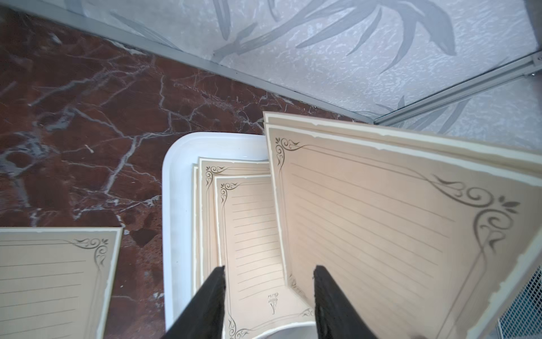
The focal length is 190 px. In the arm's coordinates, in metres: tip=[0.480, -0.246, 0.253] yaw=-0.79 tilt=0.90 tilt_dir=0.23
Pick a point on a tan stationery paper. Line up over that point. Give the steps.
Tan stationery paper: pixel (57, 264)
Going straight down, the gripper lands at: (185, 241)
Error right in the image ≈ -0.132 m
Error up in the image ≈ -0.017 m
Image right, in the arm's axes = (cos(yaw), sin(yaw)) = (cos(-0.79), sin(-0.79)) = (0.704, -0.710)
Image up, in the arm's axes = (-sin(yaw), cos(yaw)) = (0.710, 0.704)
Move = error right · image right + error up · image up = -0.132 · (0.704, -0.710) + (-0.017) · (0.710, 0.704) = (-0.105, 0.082) m
Target = tip + move = (0.480, -0.246) + (-0.105, 0.082) = (0.375, -0.164) m
Length of the move = √((-0.105)² + 0.082²) = 0.133 m
Already lined up (within 0.02 m)? 0.133 ≥ 0.02, so no
